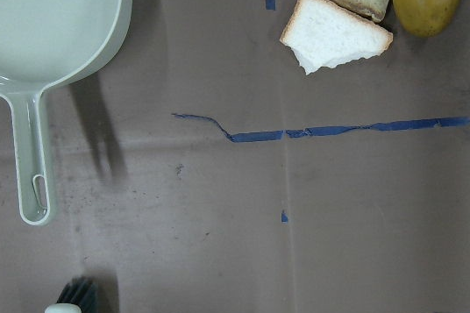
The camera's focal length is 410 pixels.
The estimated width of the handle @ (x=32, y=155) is 3.2 cm.
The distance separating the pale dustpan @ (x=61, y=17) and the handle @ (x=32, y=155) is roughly 15.9 cm.
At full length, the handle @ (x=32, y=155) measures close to 13.0 cm.
